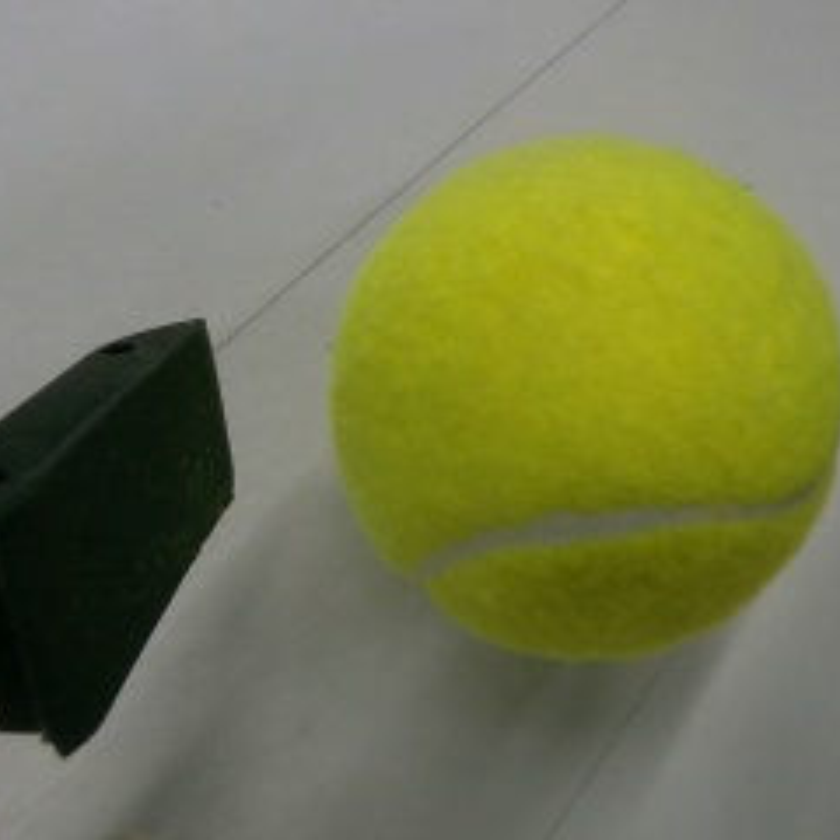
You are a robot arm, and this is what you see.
please estimate depth for the yellow tennis ball
Roughly 0.071 metres from the viewpoint.
Estimate the yellow tennis ball's real width, not how big it looks in the image.
Probably around 0.059 metres.
